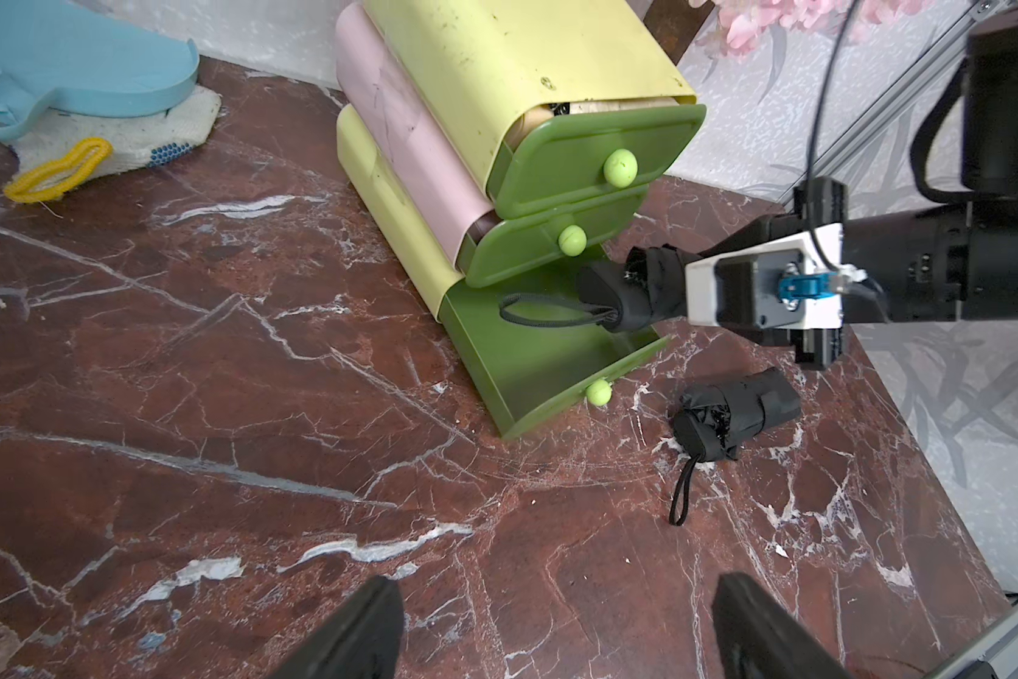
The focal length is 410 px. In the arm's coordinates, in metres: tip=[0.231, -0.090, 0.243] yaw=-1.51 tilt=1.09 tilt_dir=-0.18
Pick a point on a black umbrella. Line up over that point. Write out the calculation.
Black umbrella: at (614, 297)
Spot straight below the gripper: (415, 625)
Error right in the image ≈ 0.076 m
Error up in the image ≈ 0.171 m
Image right, in the arm's axes = (cos(yaw), sin(yaw)) = (cos(-1.51), sin(-1.51)) = (0.061, -0.998)
Image up, in the arm's axes = (-sin(yaw), cos(yaw)) = (0.998, 0.061)
Move = error right × image right + error up × image up = 0.076 × (0.061, -0.998) + 0.171 × (0.998, 0.061) = (0.175, -0.065) m
New position = tip + move = (0.231, -0.090) + (0.175, -0.065) = (0.406, -0.155) m
Length of the move = √(0.175² + (-0.065)²) = 0.187 m
Lined up before the move (within 0.02 m)? 0.187 ≥ 0.02, so no
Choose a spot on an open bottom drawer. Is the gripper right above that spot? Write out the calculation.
Open bottom drawer: at (532, 361)
Spot straight below the gripper: (415, 625)
Error right in the image ≈ 0.074 m
Error up in the image ≈ 0.210 m
Image right, in the arm's axes = (cos(yaw), sin(yaw)) = (cos(-1.51), sin(-1.51)) = (0.061, -0.998)
Image up, in the arm's axes = (-sin(yaw), cos(yaw)) = (0.998, 0.061)
Move = error right × image right + error up × image up = 0.074 × (0.061, -0.998) + 0.210 × (0.998, 0.061) = (0.214, -0.061) m
New position = tip + move = (0.231, -0.090) + (0.214, -0.061) = (0.445, -0.151) m
Length of the move = √(0.214² + (-0.061)²) = 0.223 m
Lined up (within 0.02 m)? 0.223 ≥ 0.02, so no
